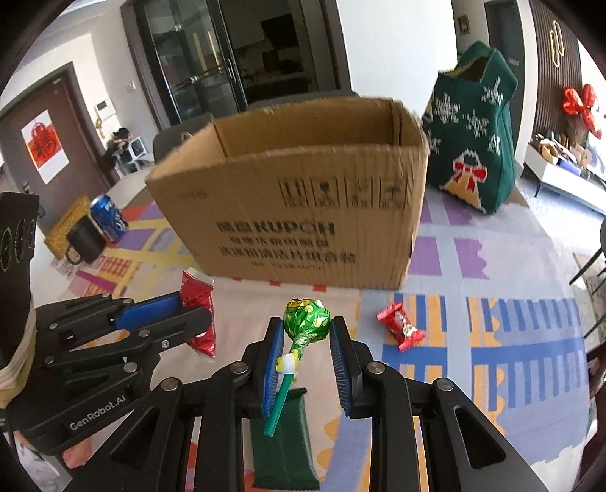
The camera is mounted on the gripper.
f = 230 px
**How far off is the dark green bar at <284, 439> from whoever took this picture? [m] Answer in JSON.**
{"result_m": 0.141}

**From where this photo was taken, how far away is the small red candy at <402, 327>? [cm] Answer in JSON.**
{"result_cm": 18.2}

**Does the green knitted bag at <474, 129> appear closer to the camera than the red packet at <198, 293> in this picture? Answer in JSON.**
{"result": false}

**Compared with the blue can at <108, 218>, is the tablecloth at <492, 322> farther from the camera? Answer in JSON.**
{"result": false}

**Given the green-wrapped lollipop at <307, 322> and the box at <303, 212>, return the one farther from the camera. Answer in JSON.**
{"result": "box"}

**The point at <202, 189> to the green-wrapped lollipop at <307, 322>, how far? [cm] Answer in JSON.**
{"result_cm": 13.0}

